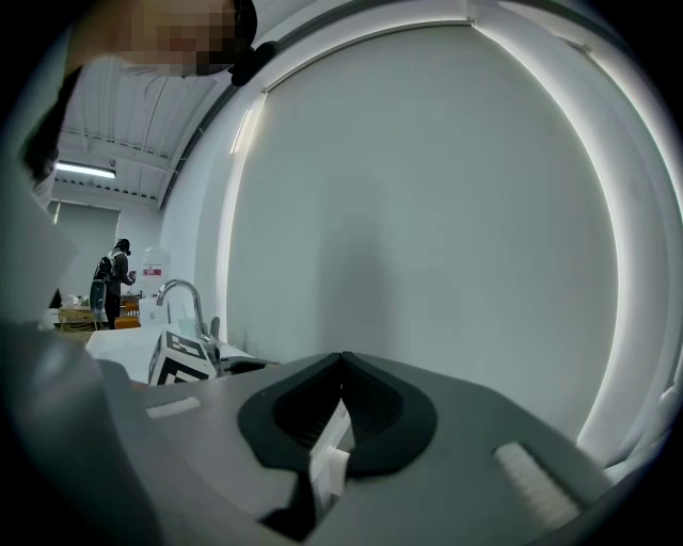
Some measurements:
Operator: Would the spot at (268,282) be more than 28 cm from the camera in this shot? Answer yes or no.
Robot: yes
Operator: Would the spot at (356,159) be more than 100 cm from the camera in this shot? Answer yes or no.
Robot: no
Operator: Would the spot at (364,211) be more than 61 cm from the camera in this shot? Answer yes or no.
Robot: no
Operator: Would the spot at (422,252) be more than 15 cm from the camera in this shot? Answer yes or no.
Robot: yes
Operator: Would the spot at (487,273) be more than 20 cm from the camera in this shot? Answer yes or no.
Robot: yes
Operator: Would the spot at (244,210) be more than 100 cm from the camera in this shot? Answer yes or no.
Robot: no
